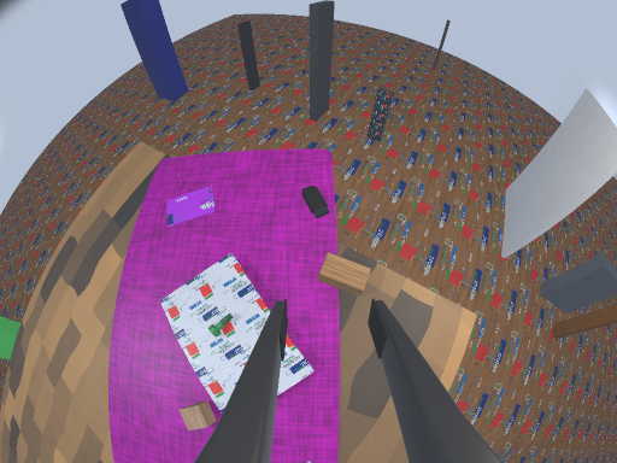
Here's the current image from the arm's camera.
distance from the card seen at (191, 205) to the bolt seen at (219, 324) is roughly 8.0 inches
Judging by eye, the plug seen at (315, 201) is 13.5 inches from the camera.
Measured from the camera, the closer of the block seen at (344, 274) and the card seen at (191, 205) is the block.
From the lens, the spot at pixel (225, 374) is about 9.2 inches away.
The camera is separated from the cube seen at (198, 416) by 7.8 inches.
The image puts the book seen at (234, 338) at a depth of 10.0 inches.
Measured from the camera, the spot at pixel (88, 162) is 65.0 inches away.
